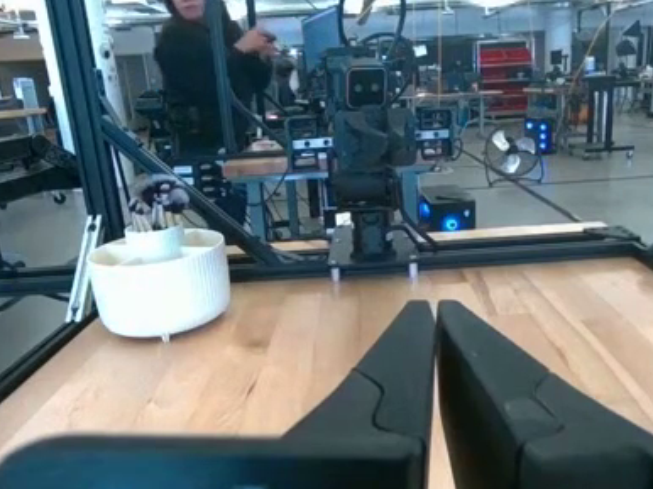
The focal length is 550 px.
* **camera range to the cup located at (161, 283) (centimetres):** 57
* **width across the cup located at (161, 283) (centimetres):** 14
